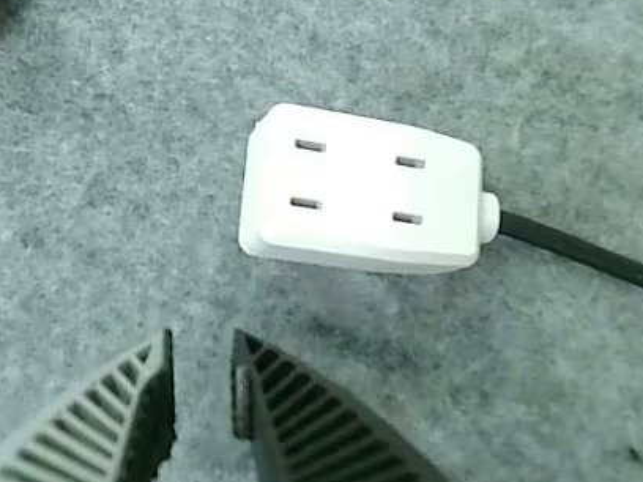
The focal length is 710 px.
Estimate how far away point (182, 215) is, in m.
0.164
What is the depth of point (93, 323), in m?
0.157
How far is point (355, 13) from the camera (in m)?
0.178
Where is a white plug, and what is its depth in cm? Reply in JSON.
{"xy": [356, 192], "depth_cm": 14.4}
